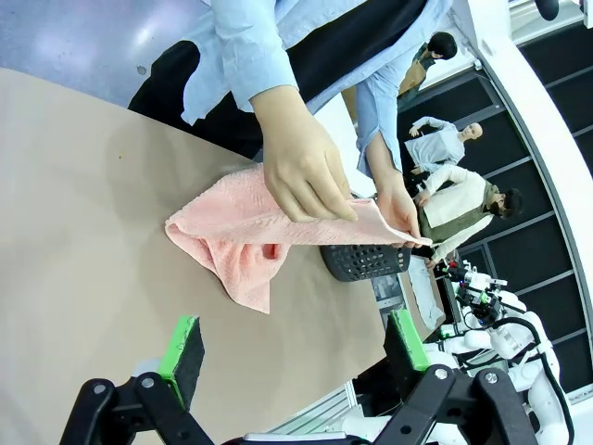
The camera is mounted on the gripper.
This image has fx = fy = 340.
depth excess of point (502, 117) over point (567, 351):
0.98 metres
straight-line distance point (515, 220) to point (502, 117):
1.53 metres
farther from camera (point (362, 16) vs point (20, 174)):
point (362, 16)
depth to point (486, 58):
4.14 metres
